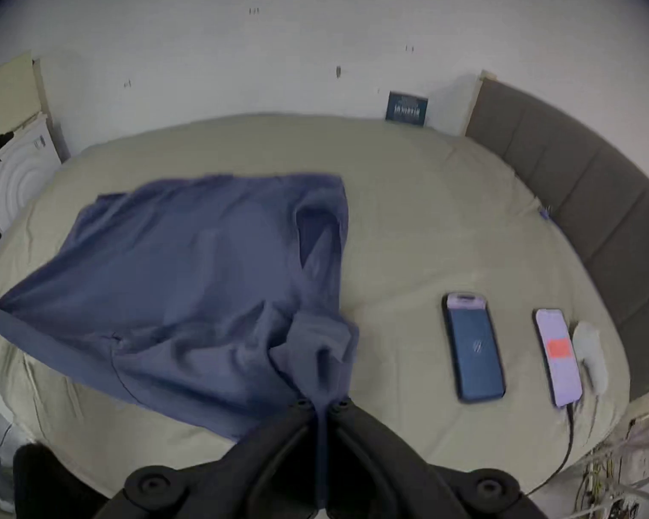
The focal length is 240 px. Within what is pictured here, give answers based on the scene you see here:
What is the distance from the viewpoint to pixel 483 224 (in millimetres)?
408

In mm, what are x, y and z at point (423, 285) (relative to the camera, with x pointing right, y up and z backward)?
(136, -35, -315)

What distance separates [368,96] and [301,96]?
275 mm

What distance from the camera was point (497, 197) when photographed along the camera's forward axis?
476mm

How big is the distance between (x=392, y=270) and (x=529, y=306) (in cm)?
24.3

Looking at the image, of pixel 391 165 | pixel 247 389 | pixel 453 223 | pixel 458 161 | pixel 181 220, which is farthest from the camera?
pixel 458 161

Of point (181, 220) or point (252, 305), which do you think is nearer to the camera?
point (252, 305)

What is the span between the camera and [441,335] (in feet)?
0.886

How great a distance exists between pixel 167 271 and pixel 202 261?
0.050m

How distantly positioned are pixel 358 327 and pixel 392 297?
2.51 inches

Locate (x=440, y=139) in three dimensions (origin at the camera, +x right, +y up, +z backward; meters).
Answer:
(0.407, 0.434, -0.741)

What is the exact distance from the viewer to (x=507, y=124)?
589mm

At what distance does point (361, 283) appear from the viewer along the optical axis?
12.36 inches

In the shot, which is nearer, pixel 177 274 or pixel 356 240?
pixel 177 274

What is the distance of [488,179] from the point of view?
535 millimetres

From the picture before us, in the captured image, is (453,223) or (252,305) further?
(453,223)

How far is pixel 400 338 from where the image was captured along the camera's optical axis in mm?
267

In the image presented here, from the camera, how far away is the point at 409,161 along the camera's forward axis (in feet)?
1.881

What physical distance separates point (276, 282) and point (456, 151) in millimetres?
732

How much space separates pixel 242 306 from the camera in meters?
0.235

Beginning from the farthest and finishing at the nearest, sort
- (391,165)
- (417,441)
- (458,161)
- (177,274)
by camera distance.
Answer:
(458,161), (391,165), (177,274), (417,441)

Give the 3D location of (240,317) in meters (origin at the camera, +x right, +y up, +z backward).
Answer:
(-0.083, -0.056, -0.225)

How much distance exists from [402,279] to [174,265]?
0.303 metres
